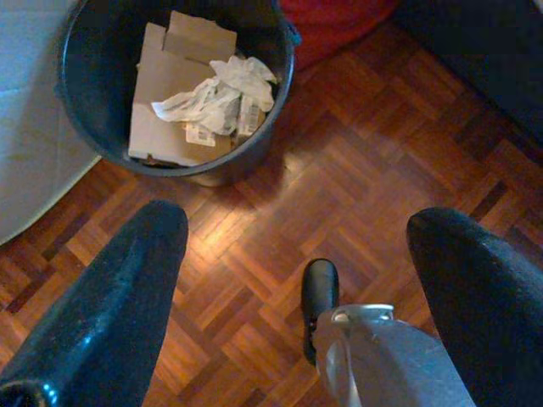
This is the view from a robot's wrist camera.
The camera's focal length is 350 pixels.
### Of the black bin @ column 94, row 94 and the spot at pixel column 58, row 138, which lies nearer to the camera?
the black bin @ column 94, row 94

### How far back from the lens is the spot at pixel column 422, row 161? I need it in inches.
around 26.4 in

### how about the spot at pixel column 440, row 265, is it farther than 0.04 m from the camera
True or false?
true

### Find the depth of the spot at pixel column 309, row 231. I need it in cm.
around 66.3 cm

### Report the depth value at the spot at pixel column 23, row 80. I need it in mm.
around 431 mm

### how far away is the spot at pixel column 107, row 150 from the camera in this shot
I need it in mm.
around 420 mm

